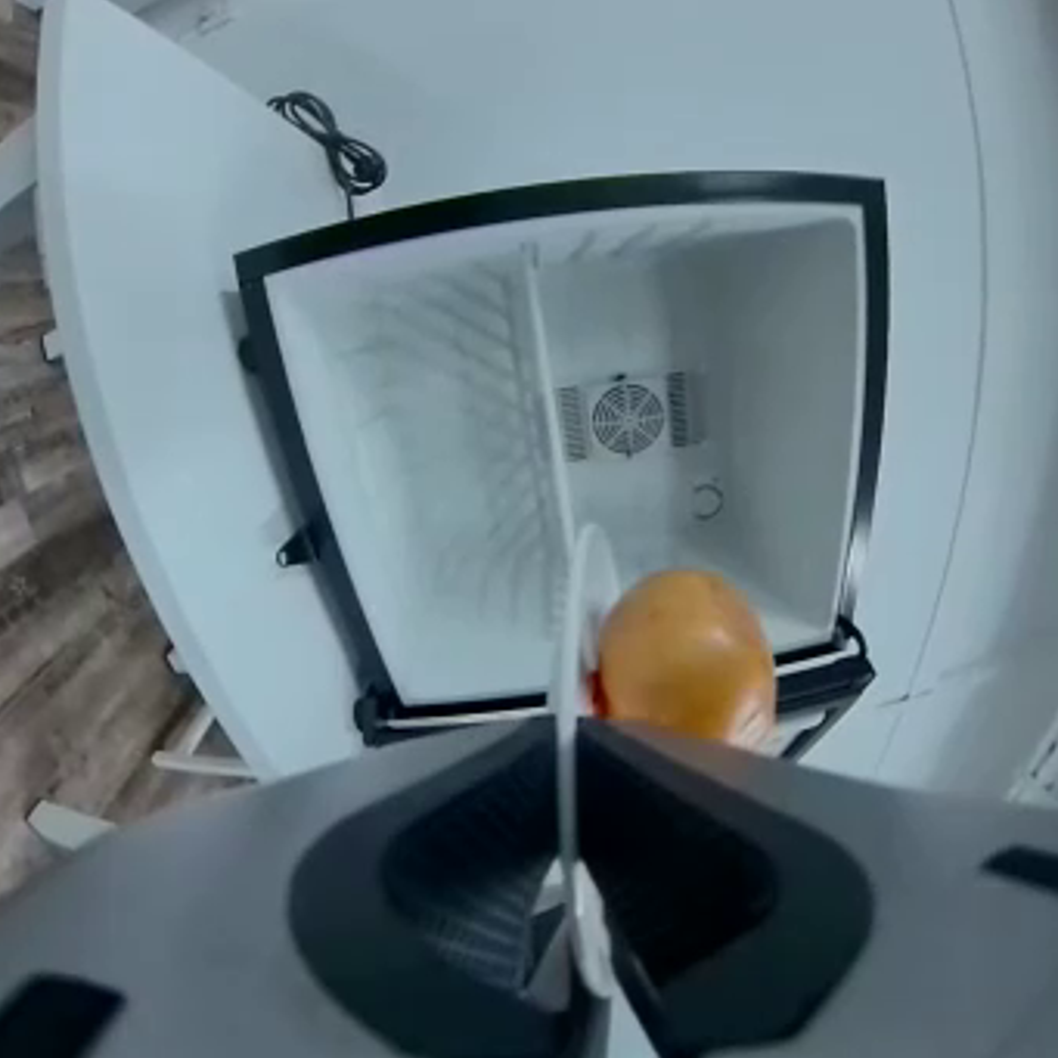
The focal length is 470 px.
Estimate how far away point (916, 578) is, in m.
1.216
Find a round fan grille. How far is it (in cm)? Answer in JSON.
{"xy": [625, 411], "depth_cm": 51.7}
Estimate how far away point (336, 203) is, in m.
0.475
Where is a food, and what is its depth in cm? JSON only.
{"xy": [687, 665], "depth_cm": 13.5}
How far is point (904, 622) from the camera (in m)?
1.280
